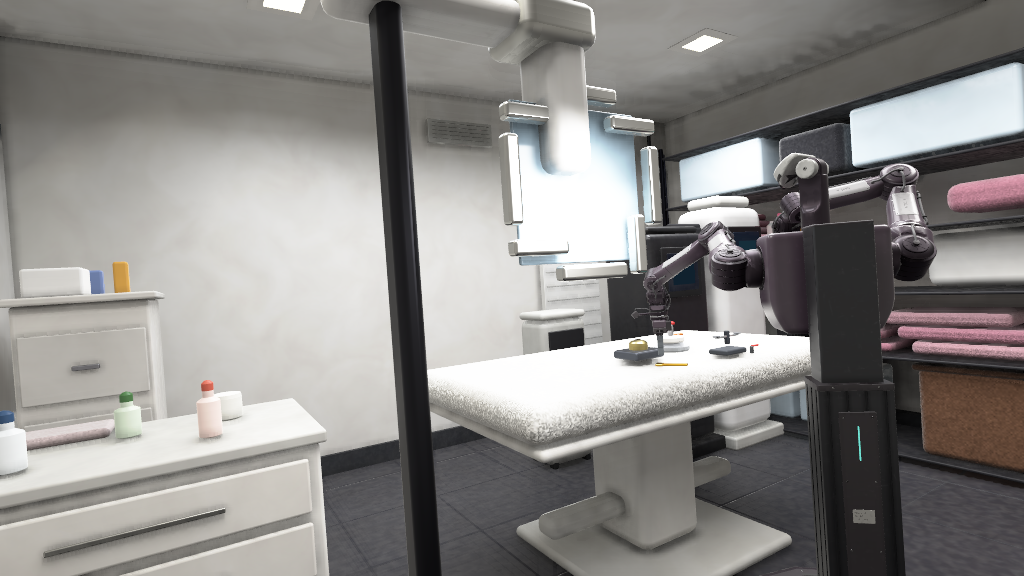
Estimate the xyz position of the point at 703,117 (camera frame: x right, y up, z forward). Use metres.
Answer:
(1.789, 1.593, 4.971)

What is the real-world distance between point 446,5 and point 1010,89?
10.172 ft

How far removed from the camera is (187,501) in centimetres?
148.5

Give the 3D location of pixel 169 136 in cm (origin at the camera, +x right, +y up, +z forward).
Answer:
(-206.0, 91.1, 320.1)

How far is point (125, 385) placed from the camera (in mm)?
2201

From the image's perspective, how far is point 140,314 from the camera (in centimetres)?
224.5

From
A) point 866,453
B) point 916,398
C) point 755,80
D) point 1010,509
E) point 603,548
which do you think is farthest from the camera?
point 755,80

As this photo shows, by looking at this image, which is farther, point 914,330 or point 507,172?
point 914,330

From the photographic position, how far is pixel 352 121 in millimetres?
3766

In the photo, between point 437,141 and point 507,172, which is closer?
point 507,172

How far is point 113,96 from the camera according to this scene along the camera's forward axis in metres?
3.066

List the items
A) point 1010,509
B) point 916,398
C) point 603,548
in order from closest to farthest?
1. point 603,548
2. point 1010,509
3. point 916,398

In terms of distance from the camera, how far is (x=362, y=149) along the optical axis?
149.53 inches

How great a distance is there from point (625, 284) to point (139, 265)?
294.2cm

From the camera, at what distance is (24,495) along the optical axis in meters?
1.311

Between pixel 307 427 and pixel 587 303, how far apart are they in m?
3.289

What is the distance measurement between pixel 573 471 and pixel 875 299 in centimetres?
241.0

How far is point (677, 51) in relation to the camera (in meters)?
3.619

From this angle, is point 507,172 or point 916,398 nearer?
point 507,172

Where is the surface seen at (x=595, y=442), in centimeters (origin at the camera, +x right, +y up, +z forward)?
(25.7, -47.5, 163.7)

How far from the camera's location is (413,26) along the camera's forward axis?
1065 millimetres

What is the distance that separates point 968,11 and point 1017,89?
101.6 cm

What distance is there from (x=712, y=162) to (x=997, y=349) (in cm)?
212.9
